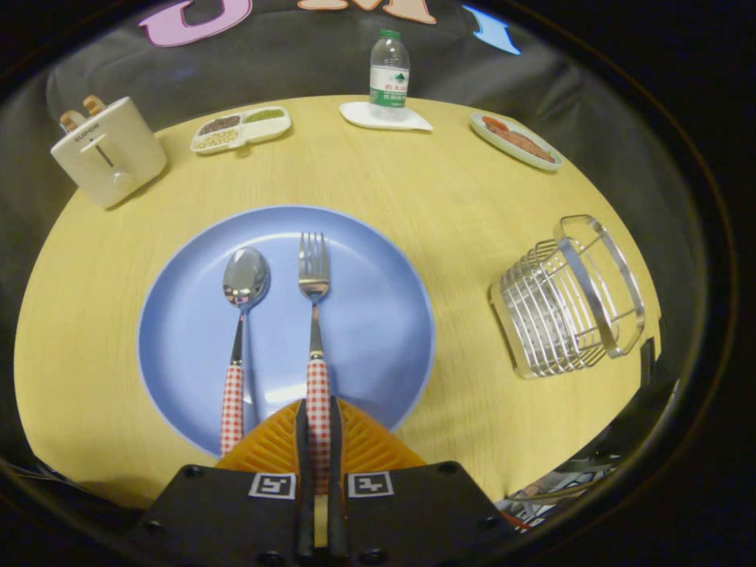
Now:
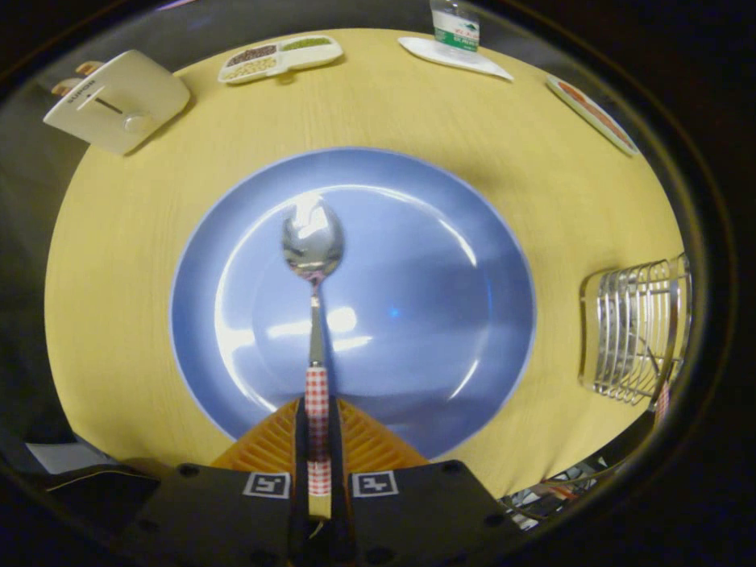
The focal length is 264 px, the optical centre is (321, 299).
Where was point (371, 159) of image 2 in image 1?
[296, 213]
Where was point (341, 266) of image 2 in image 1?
[266, 296]
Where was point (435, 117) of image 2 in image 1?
[355, 178]
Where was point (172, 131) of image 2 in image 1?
[148, 191]
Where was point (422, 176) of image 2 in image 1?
[335, 223]
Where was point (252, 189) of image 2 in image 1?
[209, 238]
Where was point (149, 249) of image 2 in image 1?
[123, 287]
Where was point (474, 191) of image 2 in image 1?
[373, 227]
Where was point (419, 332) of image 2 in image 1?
[339, 340]
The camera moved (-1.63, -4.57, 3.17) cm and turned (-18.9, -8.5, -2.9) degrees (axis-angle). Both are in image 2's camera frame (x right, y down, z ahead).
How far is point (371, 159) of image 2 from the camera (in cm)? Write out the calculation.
Match in image 1: (296, 213)
Lens distortion: too large to triangulate
Depth by eye ≈ 13.6 cm
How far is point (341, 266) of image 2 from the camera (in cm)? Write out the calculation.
Match in image 1: (266, 296)
Lens distortion: small
Corrected for the turn = (266, 296) rotated by (18.9, 8.5, 2.9) degrees = (307, 204)
Shift in y = 204 - 266 = -62 px
Pixels from centre = 204 - 299 = -95 px
Depth = (focal length · move down - pixels from centre · move ahead) / shift = (264 · (-4.57) - (-95) · 3.17) / (-62) = (-1206.48 - (-301.15)) / (-62) = -905.33 / (-62) = 14.6 cm
